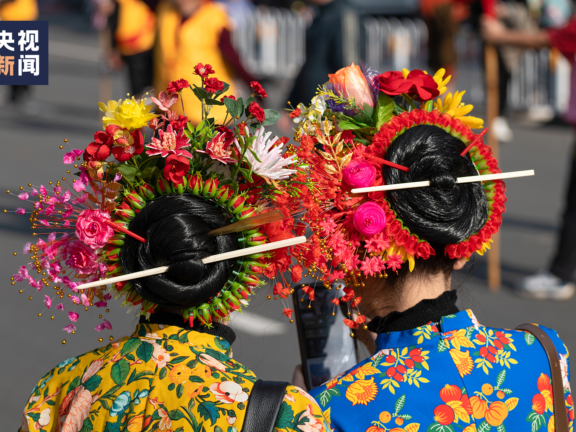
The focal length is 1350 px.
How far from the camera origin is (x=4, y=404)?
281 inches

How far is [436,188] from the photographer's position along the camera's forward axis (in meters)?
3.22

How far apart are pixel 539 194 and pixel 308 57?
5.94m

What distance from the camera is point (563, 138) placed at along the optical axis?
1979cm

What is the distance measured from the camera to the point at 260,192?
11.0ft

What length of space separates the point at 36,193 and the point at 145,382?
57 cm

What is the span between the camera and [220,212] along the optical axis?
122 inches

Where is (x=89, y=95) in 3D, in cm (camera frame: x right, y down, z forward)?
(-363, -221, 2469)

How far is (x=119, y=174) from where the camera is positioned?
10.3 feet

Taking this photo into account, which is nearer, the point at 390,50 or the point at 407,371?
the point at 407,371

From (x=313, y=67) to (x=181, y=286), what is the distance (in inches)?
267

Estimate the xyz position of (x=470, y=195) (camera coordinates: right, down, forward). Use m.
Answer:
(0.46, -0.05, 3.38)

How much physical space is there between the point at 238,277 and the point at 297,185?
0.39 meters

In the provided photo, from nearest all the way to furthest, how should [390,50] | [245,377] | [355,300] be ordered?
[245,377] → [355,300] → [390,50]

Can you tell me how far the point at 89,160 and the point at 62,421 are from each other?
2.00ft

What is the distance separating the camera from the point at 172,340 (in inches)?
120

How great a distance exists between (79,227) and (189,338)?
0.35 meters

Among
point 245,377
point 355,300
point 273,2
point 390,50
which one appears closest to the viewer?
point 245,377

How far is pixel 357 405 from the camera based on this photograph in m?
3.04

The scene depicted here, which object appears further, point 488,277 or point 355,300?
point 488,277

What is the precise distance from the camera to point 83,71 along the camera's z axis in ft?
93.1

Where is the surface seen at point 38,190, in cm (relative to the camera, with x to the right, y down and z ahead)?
(-62, -6, 336)
